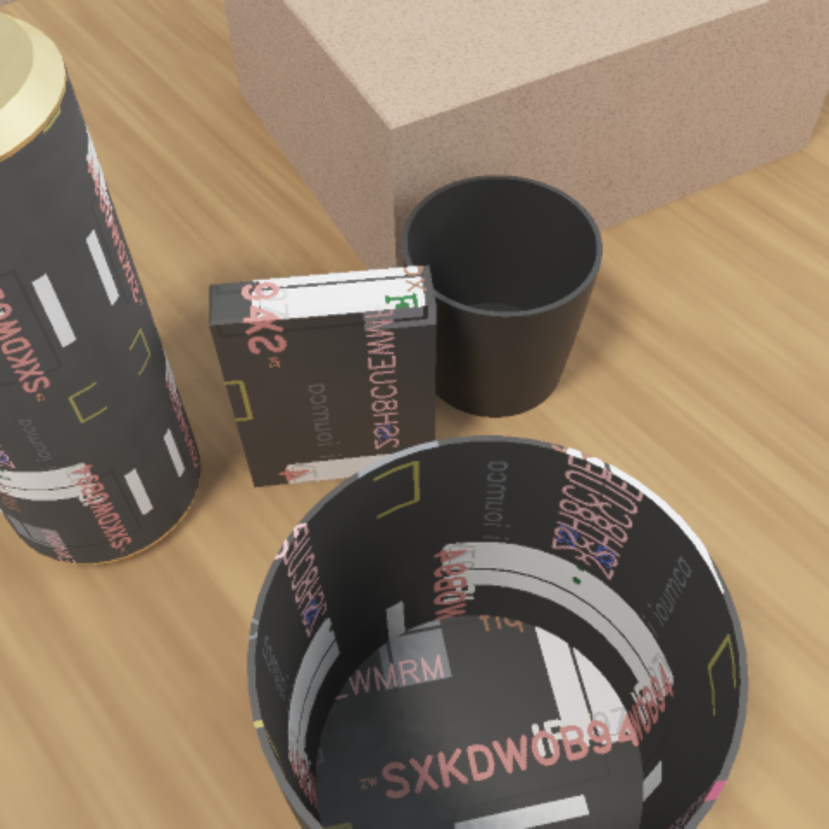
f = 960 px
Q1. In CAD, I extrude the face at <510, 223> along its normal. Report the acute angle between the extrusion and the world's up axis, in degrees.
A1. 84 deg

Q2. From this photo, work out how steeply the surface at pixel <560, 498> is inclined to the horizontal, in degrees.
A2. 89 deg

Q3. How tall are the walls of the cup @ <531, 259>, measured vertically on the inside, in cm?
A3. 5 cm

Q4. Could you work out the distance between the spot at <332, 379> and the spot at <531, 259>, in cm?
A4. 9 cm

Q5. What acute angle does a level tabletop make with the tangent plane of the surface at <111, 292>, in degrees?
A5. 90 deg

